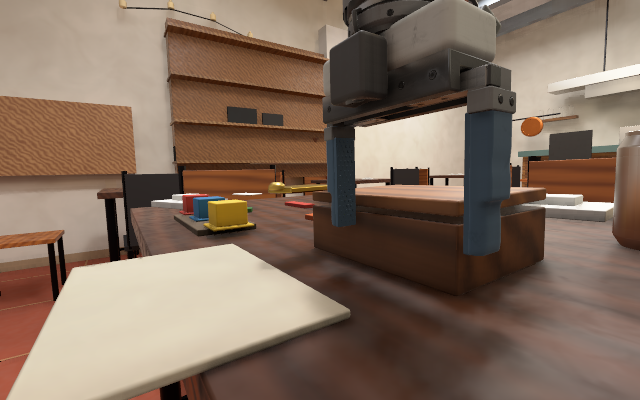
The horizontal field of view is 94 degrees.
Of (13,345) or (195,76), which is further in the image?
(195,76)

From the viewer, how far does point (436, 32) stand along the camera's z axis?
0.151 metres

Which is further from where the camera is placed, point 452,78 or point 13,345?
point 13,345

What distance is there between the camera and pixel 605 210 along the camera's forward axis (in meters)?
0.462

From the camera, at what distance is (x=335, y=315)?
0.564 feet

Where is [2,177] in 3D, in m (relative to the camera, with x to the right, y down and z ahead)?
(-2.954, -0.209, 2.809)

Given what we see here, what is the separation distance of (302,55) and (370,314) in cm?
442.8

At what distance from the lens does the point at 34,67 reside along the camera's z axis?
113.64 inches

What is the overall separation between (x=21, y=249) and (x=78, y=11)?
7.939 feet

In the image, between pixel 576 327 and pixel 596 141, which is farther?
pixel 596 141

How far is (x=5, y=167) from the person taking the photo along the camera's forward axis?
2.689 m

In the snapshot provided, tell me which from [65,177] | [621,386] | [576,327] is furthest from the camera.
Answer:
[65,177]

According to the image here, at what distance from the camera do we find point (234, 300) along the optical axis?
0.194 m

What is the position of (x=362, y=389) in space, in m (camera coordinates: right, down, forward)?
(0.017, 0.075, 0.120)

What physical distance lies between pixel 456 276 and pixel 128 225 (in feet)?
6.506

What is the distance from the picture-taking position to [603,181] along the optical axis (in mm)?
959

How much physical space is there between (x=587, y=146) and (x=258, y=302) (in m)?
5.620

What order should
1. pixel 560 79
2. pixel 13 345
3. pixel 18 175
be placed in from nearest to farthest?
pixel 13 345, pixel 18 175, pixel 560 79

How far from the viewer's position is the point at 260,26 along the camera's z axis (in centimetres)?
409.8

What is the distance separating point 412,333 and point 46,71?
409.5cm

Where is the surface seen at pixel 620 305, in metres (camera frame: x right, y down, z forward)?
(0.185, 0.065, 0.186)

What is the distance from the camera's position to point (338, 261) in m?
0.295

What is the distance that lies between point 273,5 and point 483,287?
16.038ft
